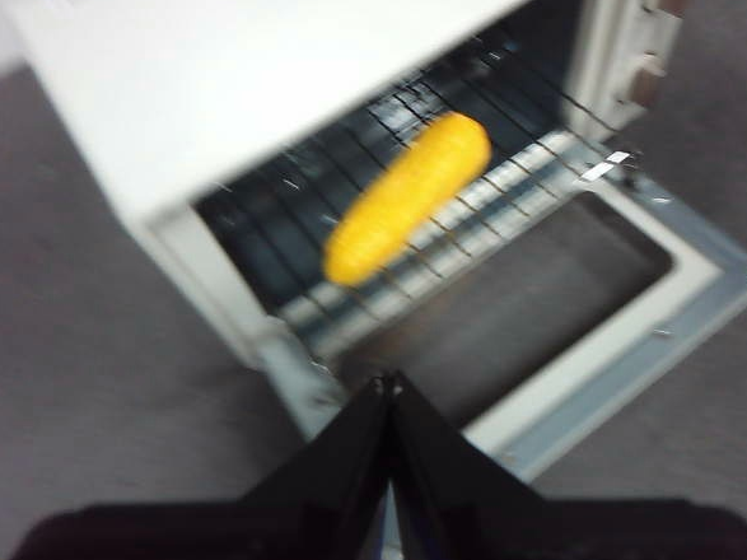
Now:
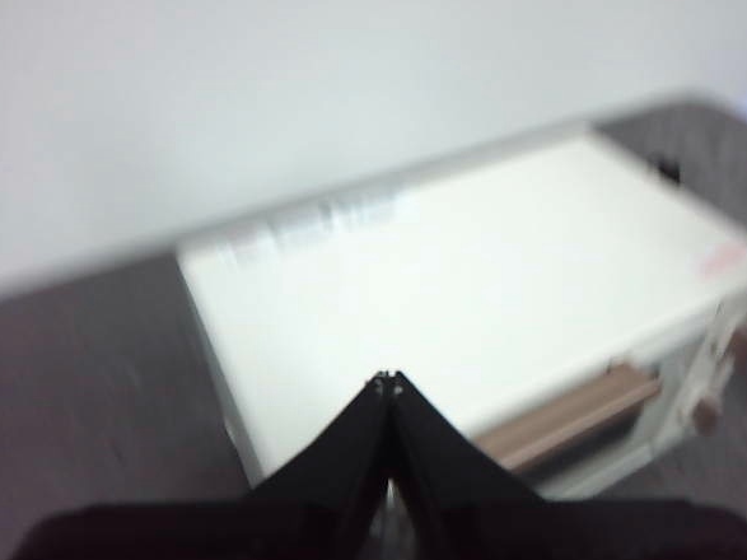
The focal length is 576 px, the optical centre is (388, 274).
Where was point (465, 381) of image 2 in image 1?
[326, 72]
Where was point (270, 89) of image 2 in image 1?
out of view
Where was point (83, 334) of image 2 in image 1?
[3, 154]
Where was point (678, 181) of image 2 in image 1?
out of view
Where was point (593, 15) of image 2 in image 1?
out of view
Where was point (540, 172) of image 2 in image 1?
out of view
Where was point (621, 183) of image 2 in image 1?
out of view
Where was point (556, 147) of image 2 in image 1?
out of view
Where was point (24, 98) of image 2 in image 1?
out of view
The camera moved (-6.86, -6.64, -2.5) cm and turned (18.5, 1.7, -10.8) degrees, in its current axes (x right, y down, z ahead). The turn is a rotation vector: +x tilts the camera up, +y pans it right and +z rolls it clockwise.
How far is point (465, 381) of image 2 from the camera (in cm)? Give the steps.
Match in image 1: (326, 72)
Lens distortion: small
Without the rotation = (326, 72) rotated by (-18.5, -1.7, 10.8) degrees = (333, 255)
Shift in x = 333 - 465 = -132 px
Pixels from centre = 333 - 388 = -55 px
Depth = (focal length · move right - pixels from centre · move ahead) / shift = (576 · (-6.86) - (-55) · (-2.5)) / (-132) = (-3951.36 - 137.5) / (-132) = -4088.86 / (-132) = 31.0 cm
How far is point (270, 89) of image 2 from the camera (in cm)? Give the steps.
Match in image 1: out of view, so can't triangulate
Depth by eye ≈ 66.1 cm
